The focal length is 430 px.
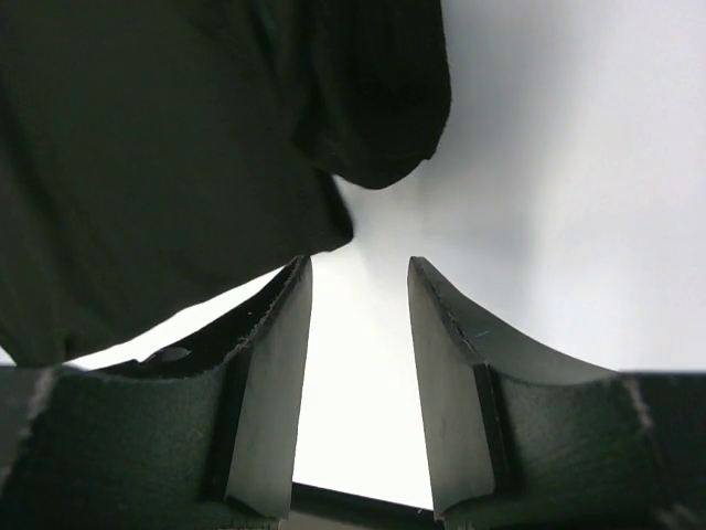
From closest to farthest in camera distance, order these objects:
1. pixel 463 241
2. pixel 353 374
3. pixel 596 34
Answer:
pixel 596 34, pixel 463 241, pixel 353 374

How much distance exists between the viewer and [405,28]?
121mm

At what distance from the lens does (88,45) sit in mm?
171

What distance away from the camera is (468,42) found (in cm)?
12.4

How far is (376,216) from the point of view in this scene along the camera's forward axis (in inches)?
6.33

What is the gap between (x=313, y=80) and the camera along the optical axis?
0.132 m

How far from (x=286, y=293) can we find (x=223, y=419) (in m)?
0.049

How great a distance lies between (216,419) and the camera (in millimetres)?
61

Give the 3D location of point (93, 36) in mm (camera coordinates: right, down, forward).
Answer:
(-105, -91, 168)

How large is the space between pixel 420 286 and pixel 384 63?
0.221 ft

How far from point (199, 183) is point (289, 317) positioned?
0.099m

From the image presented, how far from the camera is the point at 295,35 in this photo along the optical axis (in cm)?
12.7

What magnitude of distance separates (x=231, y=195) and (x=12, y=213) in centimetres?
14.9

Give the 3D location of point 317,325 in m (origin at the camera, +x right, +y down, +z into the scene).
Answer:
(-0.018, 0.025, 0.193)

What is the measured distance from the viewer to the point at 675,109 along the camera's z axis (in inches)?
4.44

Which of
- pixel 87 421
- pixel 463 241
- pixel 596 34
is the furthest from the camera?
pixel 463 241

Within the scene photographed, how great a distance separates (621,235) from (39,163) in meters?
0.258

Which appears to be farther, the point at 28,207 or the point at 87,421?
the point at 28,207

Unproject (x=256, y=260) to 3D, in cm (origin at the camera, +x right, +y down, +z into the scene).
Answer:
(-4.4, -0.4, 18.7)

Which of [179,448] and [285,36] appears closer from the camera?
[179,448]

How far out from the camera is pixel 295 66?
133 millimetres

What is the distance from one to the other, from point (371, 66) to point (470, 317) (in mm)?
83
